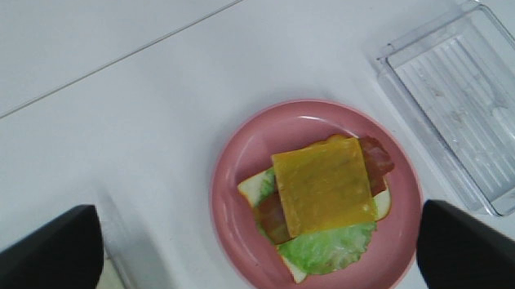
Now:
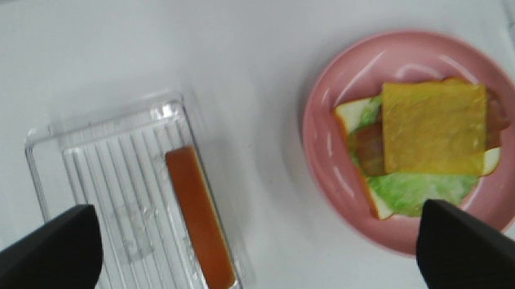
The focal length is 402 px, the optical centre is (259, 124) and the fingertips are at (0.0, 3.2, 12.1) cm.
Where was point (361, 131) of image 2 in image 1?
[262, 203]
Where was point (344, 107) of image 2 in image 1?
[244, 183]
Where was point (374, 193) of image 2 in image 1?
[286, 259]
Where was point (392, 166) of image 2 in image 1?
[295, 229]
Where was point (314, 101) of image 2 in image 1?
[218, 183]
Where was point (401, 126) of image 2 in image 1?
[295, 191]
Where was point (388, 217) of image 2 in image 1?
[303, 280]
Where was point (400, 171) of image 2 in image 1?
[303, 232]
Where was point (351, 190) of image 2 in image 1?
[268, 261]
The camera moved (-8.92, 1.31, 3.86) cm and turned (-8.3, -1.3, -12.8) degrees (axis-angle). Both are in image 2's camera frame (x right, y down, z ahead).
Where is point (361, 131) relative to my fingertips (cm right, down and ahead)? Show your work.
Match in image 1: (262, 203)
Lens distortion: small
With the camera's turn undone = (262, 203) rotated by (8.3, 1.3, 12.8) degrees = (260, 144)
Parallax in x = 260 - 361 = -101 px
Pixels from centre = 260 - 259 = 1 px
Depth = (focal length × move right - pixels from centre × move ahead) / parallax = (402 × (-8.92) - 1 × 3.86) / (-101) = (-3585.84 - 3.86) / (-101) = -3589.7 / (-101) = 35.5 cm
Right of the camera = (x - centre x) × depth / focal length = (361 - 259) × 35.5 / 402 = 9.0 cm
Down from the camera = (y - centre y) × depth / focal length = (131 - 124) × 35.5 / 402 = 0.6 cm
Offset = (right, down, depth) - fingertips = (9.0, 0.6, 35.5) - (0.0, 3.2, 12.1) = (9.0, -2.6, 23.4) cm
Would closing now pinch that exact spot? no
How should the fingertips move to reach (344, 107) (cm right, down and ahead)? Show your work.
Match in image 1: (244, 183)
Lens distortion: small
With the camera's turn undone = (244, 183) rotated by (8.3, 1.3, 12.8) degrees = (247, 121)
Parallax in x = 247 - 344 = -97 px
Pixels from centre = 247 - 259 = -12 px
Depth = (focal length × move right - pixels from centre × move ahead) / parallax = (402 × (-8.92) - (-12) × 3.86) / (-97) = (-3585.84 - (-46.32)) / (-97) = -3539.52 / (-97) = 36.5 cm
Right of the camera = (x - centre x) × depth / focal length = (344 - 259) × 36.5 / 402 = 7.7 cm
Down from the camera = (y - centre y) × depth / focal length = (107 - 124) × 36.5 / 402 = -1.5 cm
Offset = (right, down, depth) - fingertips = (7.7, -1.5, 36.5) - (0.0, 3.2, 12.1) = (7.7, -4.7, 24.4) cm
Would closing now pinch that exact spot? no
